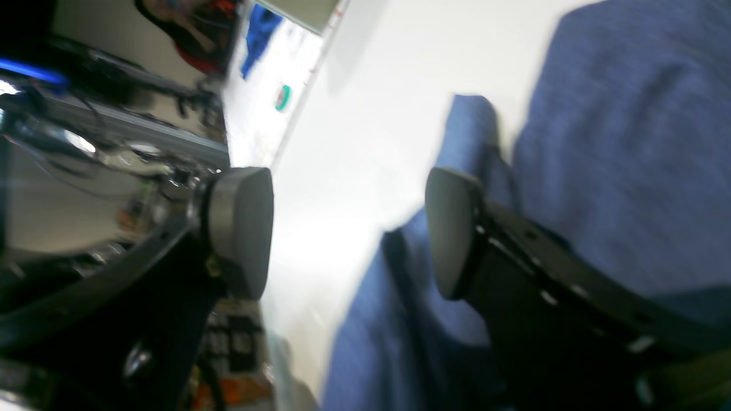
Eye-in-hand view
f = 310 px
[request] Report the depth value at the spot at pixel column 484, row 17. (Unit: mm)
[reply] 230 mm
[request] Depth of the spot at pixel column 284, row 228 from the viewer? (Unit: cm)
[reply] 42.0 cm
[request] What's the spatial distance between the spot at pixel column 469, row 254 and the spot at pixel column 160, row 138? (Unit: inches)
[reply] 48.9 in
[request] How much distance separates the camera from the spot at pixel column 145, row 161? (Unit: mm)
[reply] 982 mm
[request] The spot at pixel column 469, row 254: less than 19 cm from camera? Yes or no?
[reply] yes
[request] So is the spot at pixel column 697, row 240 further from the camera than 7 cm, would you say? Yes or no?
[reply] yes
